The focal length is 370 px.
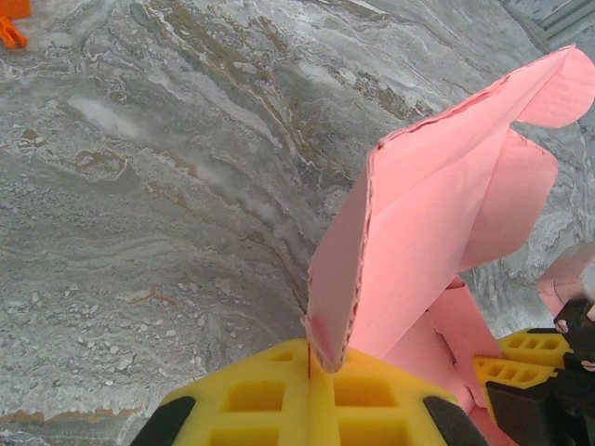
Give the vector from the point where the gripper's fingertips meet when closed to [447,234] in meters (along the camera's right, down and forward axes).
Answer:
(0.064, -0.030, 0.070)

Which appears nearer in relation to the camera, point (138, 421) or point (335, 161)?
point (138, 421)

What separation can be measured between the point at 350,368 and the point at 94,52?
0.664ft

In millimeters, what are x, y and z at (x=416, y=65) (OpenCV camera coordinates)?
(113, -155, 356)

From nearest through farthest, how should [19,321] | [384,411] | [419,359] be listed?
[384,411], [19,321], [419,359]

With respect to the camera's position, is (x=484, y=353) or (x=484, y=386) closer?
(x=484, y=386)

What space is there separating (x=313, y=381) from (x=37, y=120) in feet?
0.574

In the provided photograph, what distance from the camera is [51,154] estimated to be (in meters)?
0.165

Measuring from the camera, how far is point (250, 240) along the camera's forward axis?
0.684 feet

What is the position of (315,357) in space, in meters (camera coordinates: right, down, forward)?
(0.003, 0.028, 0.075)

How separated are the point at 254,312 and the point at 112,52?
0.159 m

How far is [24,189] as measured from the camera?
156 mm

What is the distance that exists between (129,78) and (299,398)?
0.636ft

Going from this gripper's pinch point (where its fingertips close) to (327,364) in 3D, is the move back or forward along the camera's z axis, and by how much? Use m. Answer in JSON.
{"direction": "back", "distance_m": 0.021}

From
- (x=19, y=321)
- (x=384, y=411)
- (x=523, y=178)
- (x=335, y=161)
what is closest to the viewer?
(x=384, y=411)

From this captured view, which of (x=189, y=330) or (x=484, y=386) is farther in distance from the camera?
(x=484, y=386)

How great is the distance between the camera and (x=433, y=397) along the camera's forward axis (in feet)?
0.204

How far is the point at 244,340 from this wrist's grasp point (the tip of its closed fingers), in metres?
0.107

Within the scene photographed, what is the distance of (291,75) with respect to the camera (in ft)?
0.853

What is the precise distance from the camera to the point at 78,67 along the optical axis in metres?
0.181

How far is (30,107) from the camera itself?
6.50 inches

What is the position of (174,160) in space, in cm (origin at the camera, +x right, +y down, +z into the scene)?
(-6.9, -3.4, 19.6)

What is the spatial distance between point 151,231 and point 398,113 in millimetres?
232

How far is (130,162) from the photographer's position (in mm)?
183

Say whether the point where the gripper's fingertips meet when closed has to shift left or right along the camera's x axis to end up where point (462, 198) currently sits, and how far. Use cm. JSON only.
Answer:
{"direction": "right", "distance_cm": 6.8}

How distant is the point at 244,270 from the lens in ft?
0.662

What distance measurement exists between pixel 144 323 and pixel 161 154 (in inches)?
3.42
